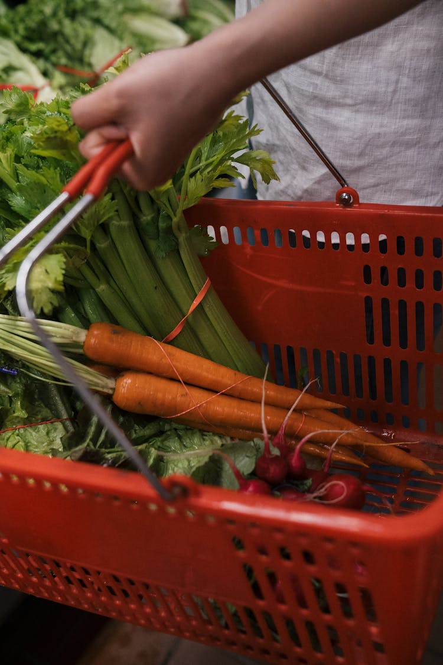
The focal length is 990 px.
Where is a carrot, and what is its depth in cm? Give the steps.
Position in the image: (231, 413)
Endpoints: (115, 386), (431, 472)
Span in pixels = √((431 − 115)² + (472 − 386)²) = 327 px
Physical span ≈ 25.4 cm
Depth = focal length × physical span / span in pixels = 990 × 25.4 / 327 = 76.9 cm
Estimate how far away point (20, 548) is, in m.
0.64
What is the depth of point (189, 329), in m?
0.80
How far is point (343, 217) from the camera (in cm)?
74.8
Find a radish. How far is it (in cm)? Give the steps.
Position in the image: (267, 458)
Endpoints: (266, 366), (273, 484)
Span in pixels = √((273 − 266)² + (484 − 366)²) = 118 px
Physical span ≈ 8.1 cm
Depth = focal length × physical span / span in pixels = 990 × 8.1 / 118 = 68.0 cm
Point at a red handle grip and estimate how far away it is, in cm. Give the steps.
Position in the image: (99, 169)
Endpoints: (69, 196), (130, 142)
Span in pixels = √((130 − 69)² + (196 − 142)²) = 81 px
Physical span ≈ 4.3 cm
Depth = focal length × physical span / span in pixels = 990 × 4.3 / 81 = 52.6 cm
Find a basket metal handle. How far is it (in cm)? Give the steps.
Position in the image: (90, 195)
Endpoints: (64, 187), (165, 499)
Span in pixels = √((165 − 64)² + (499 − 187)²) = 328 px
Physical span ≈ 17.1 cm
Depth = focal length × physical span / span in pixels = 990 × 17.1 / 328 = 51.6 cm
